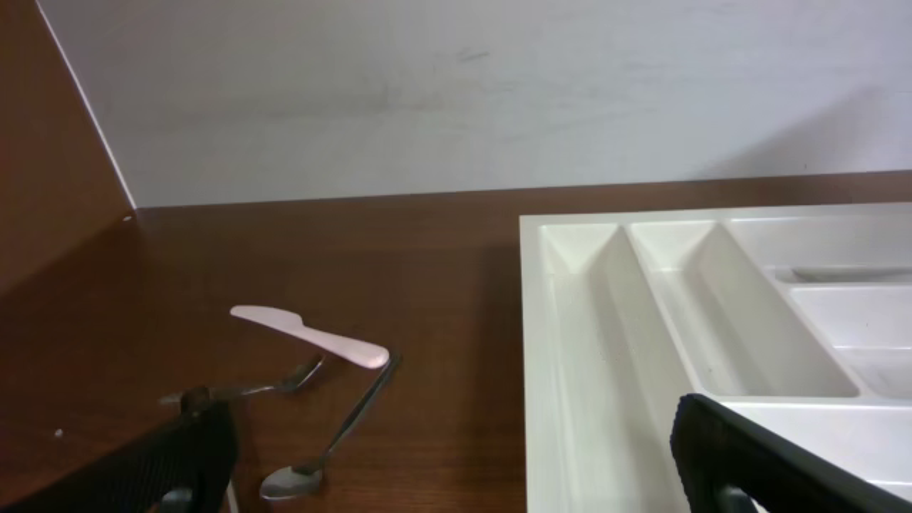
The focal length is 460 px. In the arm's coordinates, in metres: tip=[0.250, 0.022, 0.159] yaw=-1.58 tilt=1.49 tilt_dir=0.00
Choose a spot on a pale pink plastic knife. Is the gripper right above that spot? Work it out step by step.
Pale pink plastic knife: at (362, 354)
Where the gripper would land: below the picture
Gap right in the picture: about -0.088 m
Gap up in the picture: about 0.207 m
Picture right, in the arm's axes = (cos(yaw), sin(yaw)) = (cos(-1.58), sin(-1.58)) = (-0.009, -1.000)
Picture up, in the arm's axes = (-sin(yaw), cos(yaw)) = (1.000, -0.009)
Move = gap right * picture right + gap up * picture up = -0.088 * (-0.009, -1.000) + 0.207 * (1.000, -0.009) = (0.208, 0.086) m
Target = tip + move = (0.250, 0.022) + (0.208, 0.086) = (0.458, 0.108) m
Distance to move = sqrt(0.208^2 + 0.086^2) = 0.225 m
Lined up (within 0.02 m)? 0.225 >= 0.02, so no
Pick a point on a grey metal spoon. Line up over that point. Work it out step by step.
Grey metal spoon: at (292, 482)
Where the gripper would land: below the picture
Gap right in the picture: about -0.109 m
Gap up in the picture: about 0.098 m
Picture right, in the arm's axes = (cos(yaw), sin(yaw)) = (cos(-1.58), sin(-1.58)) = (-0.009, -1.000)
Picture up, in the arm's axes = (-sin(yaw), cos(yaw)) = (1.000, -0.009)
Move = gap right * picture right + gap up * picture up = -0.109 * (-0.009, -1.000) + 0.098 * (1.000, -0.009) = (0.099, 0.108) m
Target = tip + move = (0.250, 0.022) + (0.099, 0.108) = (0.349, 0.130) m
Distance to move = sqrt(0.099^2 + 0.108^2) = 0.147 m
Lined up already (within 0.02 m)? 0.147 >= 0.02, so no
